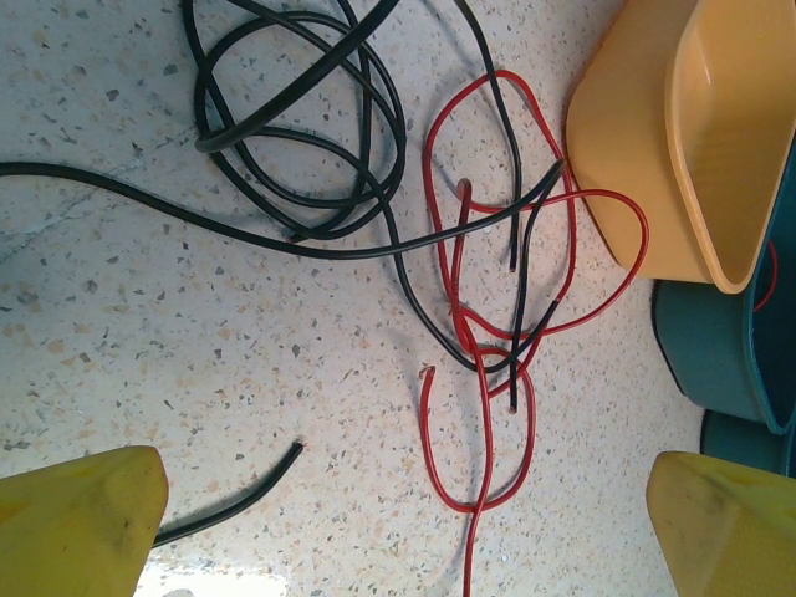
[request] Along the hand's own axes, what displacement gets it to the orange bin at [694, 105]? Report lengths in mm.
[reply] Right 235 millimetres, up 35 millimetres, forward 358 millimetres.
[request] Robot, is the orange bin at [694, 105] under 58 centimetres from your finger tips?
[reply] Yes.
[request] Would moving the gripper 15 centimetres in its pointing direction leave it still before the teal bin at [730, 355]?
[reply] Yes.
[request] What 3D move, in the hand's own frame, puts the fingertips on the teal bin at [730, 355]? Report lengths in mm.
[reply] Right 215 millimetres, down 105 millimetres, forward 202 millimetres.
